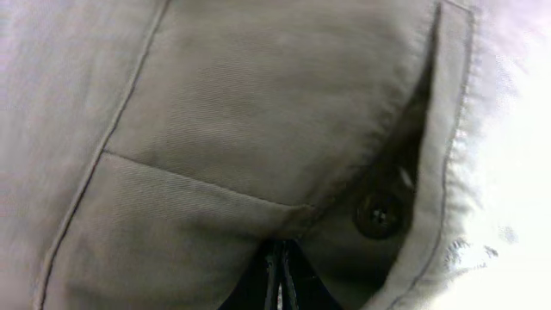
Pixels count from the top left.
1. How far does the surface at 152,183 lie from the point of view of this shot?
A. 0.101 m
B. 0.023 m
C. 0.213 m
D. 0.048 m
A
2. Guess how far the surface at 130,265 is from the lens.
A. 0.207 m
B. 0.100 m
B
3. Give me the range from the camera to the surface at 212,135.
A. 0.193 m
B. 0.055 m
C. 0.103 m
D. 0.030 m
C
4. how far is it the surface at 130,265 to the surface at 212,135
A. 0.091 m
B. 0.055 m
B
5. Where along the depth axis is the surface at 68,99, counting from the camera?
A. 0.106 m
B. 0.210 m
A
